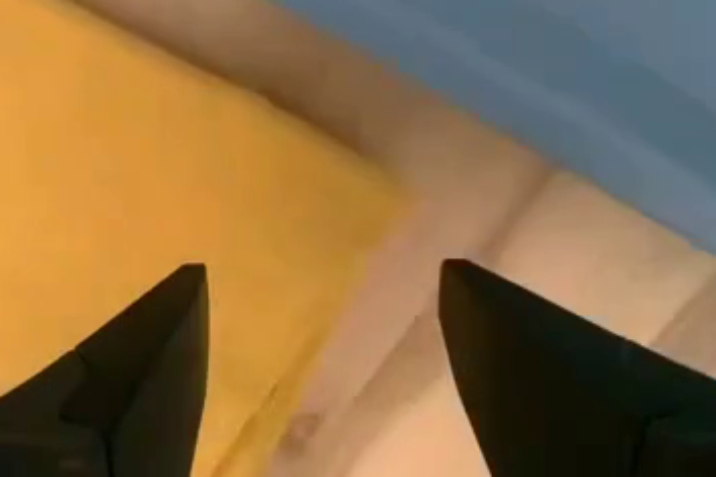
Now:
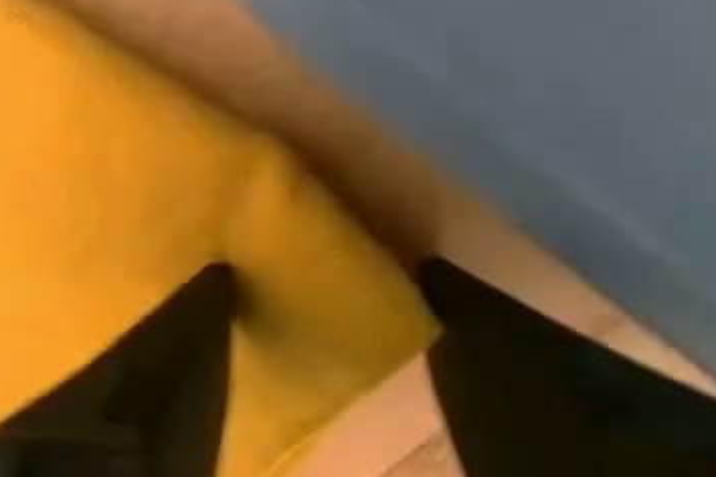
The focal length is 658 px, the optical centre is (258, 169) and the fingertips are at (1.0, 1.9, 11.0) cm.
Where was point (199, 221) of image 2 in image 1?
[194, 160]
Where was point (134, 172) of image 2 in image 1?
[143, 124]
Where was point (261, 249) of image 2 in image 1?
[248, 175]
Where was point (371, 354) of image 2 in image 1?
[351, 242]
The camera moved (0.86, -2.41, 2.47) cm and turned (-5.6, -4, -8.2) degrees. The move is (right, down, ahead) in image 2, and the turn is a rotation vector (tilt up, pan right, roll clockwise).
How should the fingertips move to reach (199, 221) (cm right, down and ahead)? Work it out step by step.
In image 1: (194, 160)
Lens distortion: small
Corrected for the turn = (194, 160) rotated by (5.6, 4, 8.2) degrees = (246, 90)
Disparity in y = 90 - 221 = -131 px
Pixels from centre = 90 - 169 = -79 px
Depth = (focal length · move down - pixels from centre · move ahead) / disparity = (658 · (-2.41) - (-79) · 2.47) / (-131) = (-1585.78 - (-195.13)) / (-131) = -1390.65 / (-131) = 10.6 cm
Right of the camera = (x - centre x) · depth / focal length = (199 - 258) · 10.6 / 658 = -1.0 cm
Down from the camera = (y - centre y) · depth / focal length = (221 - 169) · 10.6 / 658 = 0.8 cm
Offset = (right, down, depth) - fingertips = (-1.0, 0.8, 10.6) - (1.0, 1.9, 11.0) = (-2.0, -1.1, -0.4) cm
If I closed now, would that point be between the fingertips? maybe
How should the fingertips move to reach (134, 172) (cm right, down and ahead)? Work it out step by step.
In image 1: (143, 124)
Lens distortion: small
Corrected for the turn = (143, 124) rotated by (5.6, 4, 8.2) degrees = (201, 47)
Disparity in y = 47 - 172 = -125 px
Pixels from centre = 47 - 169 = -122 px
Depth = (focal length · move down - pixels from centre · move ahead) / disparity = (658 · (-2.41) - (-122) · 2.47) / (-125) = (-1585.78 - (-301.34)) / (-125) = -1284.44 / (-125) = 10.3 cm
Right of the camera = (x - centre x) · depth / focal length = (134 - 258) · 10.3 / 658 = -1.9 cm
Down from the camera = (y - centre y) · depth / focal length = (172 - 169) · 10.3 / 658 = 0.0 cm
Offset = (right, down, depth) - fingertips = (-1.9, 0.0, 10.3) - (1.0, 1.9, 11.0) = (-2.9, -1.9, -0.7) cm
If I closed now, would that point be between the fingertips? no
